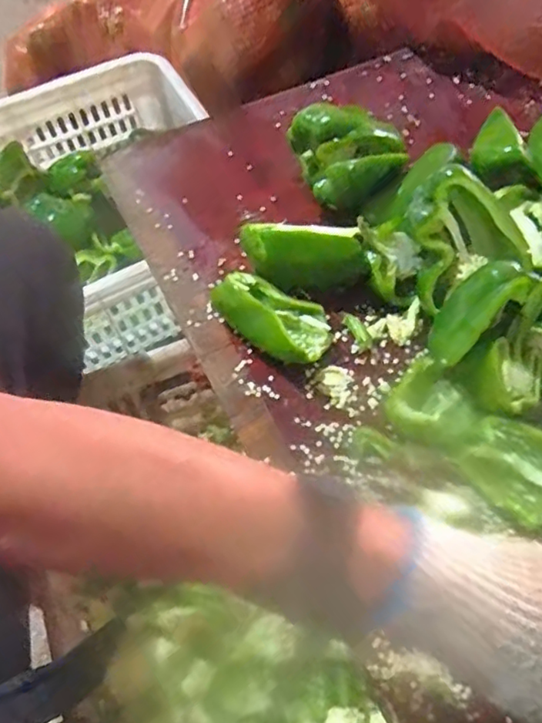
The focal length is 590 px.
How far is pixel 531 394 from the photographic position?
0.437 metres

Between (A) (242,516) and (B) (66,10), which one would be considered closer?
(A) (242,516)

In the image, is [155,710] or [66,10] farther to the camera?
[66,10]

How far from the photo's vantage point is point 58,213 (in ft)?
2.632

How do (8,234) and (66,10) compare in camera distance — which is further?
(66,10)

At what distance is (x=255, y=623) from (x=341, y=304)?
0.285m

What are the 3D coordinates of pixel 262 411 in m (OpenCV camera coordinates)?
(-0.006, 0.040, 0.472)

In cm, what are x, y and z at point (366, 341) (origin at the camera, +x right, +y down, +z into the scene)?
(7.9, -1.6, 49.2)

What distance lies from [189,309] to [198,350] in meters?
0.041

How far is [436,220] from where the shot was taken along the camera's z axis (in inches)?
17.88

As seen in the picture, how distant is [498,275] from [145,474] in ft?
0.986

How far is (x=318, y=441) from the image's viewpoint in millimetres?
457

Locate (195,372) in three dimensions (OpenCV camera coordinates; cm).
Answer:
(-7.1, 1.1, 55.6)

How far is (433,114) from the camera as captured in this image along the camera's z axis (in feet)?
2.042

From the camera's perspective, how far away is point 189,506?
0.242 m

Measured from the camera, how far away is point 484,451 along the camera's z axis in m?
0.423

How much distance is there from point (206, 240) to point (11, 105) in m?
0.440

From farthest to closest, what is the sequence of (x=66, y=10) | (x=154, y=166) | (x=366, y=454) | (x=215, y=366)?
(x=66, y=10)
(x=154, y=166)
(x=215, y=366)
(x=366, y=454)

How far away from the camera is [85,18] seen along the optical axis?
97.6cm

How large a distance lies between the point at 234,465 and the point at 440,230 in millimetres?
290

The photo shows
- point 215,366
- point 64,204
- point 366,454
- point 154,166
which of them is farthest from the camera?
point 64,204

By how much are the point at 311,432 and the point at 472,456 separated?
0.393ft

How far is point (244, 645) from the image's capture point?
0.496m
